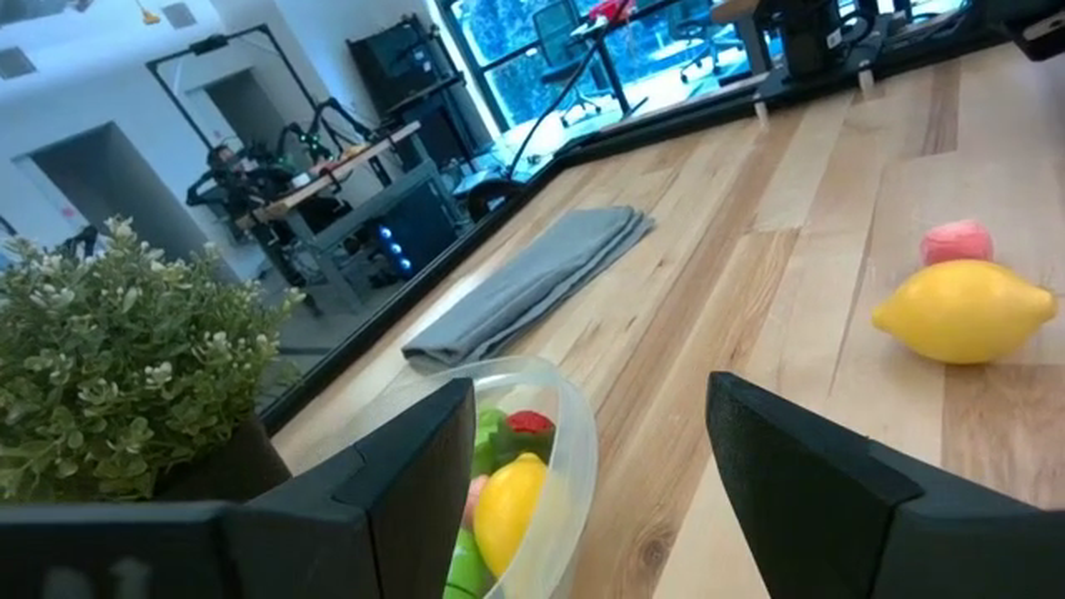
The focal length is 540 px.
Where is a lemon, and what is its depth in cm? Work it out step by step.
Location: (967, 310)
Edge pixels: (938, 360), (992, 263)
Size in pixels = √((992 − 938)² + (360 − 263)²) = 111 px
Actual size ≈ 4.5 cm
Distance from the camera = focal length × actual size ÷ size in pixels = 540 × 4.5 ÷ 111 = 21.9 cm
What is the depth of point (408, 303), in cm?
62.4
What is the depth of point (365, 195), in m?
3.647
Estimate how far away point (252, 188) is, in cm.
336.7
